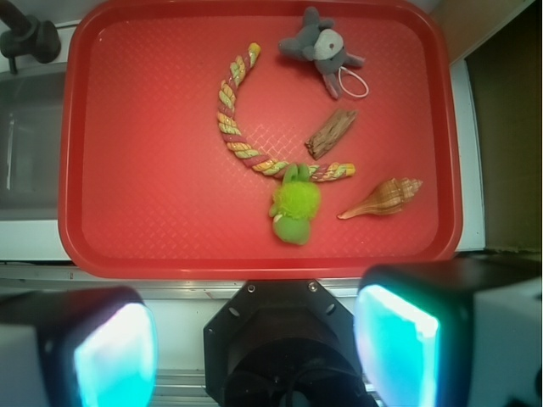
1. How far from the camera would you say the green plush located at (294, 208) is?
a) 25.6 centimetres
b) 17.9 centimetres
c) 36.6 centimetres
a
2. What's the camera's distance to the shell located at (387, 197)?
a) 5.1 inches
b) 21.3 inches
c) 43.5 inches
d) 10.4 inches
d
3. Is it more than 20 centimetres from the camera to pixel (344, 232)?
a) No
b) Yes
b
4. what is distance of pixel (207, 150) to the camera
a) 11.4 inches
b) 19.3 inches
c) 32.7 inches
a
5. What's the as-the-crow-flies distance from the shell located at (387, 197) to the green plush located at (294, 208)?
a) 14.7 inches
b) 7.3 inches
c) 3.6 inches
c
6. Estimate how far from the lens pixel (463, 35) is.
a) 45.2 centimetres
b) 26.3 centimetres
b
